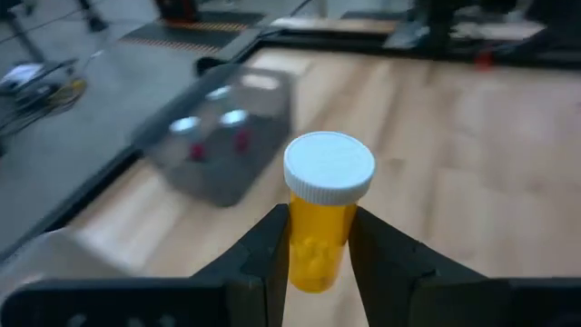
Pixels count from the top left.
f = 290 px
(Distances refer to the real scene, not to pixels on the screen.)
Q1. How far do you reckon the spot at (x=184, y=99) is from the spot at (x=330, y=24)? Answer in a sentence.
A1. I'd say 456 millimetres.

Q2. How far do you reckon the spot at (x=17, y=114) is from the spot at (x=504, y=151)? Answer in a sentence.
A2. I'd say 3400 millimetres.

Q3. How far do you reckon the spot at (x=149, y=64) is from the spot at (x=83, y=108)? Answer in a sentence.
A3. I'd say 768 millimetres.

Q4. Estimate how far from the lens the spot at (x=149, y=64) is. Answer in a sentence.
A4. I'd say 2890 millimetres.

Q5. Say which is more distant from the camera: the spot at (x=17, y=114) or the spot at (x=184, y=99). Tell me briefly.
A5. Probably the spot at (x=17, y=114).

